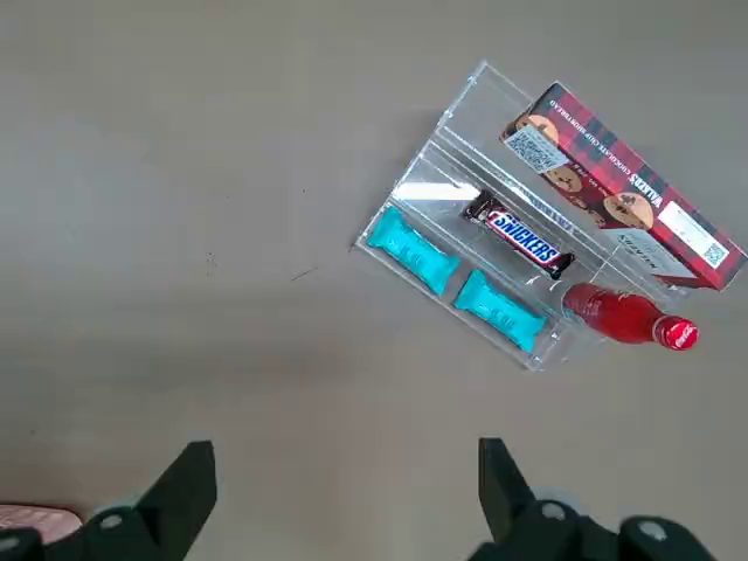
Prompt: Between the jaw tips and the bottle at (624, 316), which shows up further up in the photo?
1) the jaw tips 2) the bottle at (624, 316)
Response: 2) the bottle at (624, 316)

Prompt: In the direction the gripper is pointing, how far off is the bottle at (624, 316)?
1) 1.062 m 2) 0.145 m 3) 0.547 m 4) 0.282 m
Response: 4) 0.282 m

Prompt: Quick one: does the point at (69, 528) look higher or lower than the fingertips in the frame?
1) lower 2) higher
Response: 1) lower

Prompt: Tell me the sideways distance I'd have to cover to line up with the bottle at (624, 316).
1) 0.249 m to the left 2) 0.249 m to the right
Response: 2) 0.249 m to the right

